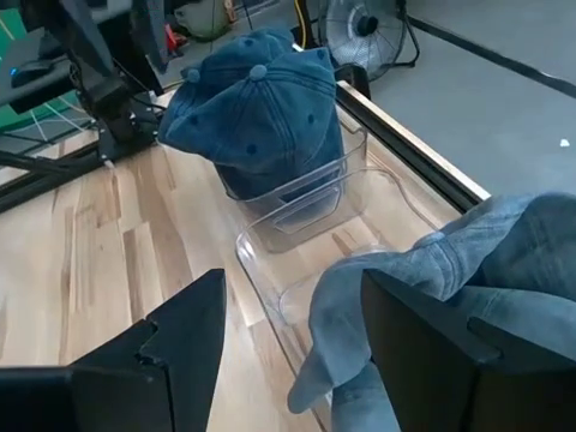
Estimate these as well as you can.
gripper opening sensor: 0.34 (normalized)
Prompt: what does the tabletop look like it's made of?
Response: it looks like it's made of wood.

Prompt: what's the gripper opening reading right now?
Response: 0.34, normalized

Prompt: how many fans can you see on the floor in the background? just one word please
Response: one

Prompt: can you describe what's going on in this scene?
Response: a black gripper is reaching over a wooden table, with faded blue denim fabric right by its jaws. further back, blue caps are stacked in a clear plastic container. behind the table there's a grey floor with a fan and some black equipment.

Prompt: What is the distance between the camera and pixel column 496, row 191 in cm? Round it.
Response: Around 159 centimeters

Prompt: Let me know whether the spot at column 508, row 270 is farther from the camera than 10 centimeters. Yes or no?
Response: Yes

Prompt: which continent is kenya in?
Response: kenya is in africa.

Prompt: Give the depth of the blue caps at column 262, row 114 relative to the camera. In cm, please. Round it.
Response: Around 37 centimeters

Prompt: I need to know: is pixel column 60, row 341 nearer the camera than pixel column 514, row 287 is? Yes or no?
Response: No

